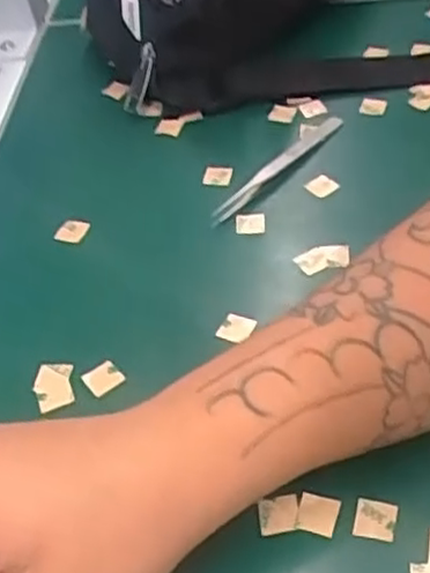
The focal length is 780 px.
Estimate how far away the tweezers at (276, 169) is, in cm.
44.8
